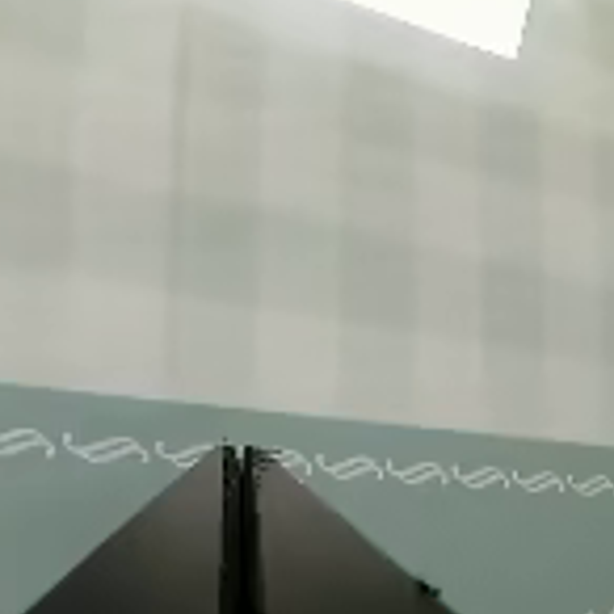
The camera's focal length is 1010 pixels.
Need to know the nearer one: the surface at x=447, y=178 or the surface at x=115, y=283. the surface at x=115, y=283
Please report the distance between the lens and the surface at x=27, y=275. Answer in inches. 13.3 inches
Would you say the surface at x=338, y=132 lies more than 10 inches from where the camera is? Yes or no? yes
So how far away from us is the surface at x=153, y=23 in this picture in inches? 15.2 inches
Estimate the camera's range to the surface at x=288, y=31. Answer in inches. 16.6 inches
Report the depth value at the surface at x=405, y=317. Answer in inches. 16.8 inches
Measure the surface at x=338, y=132 to the surface at x=447, y=178, straight line. Answer in inches. 2.4 inches
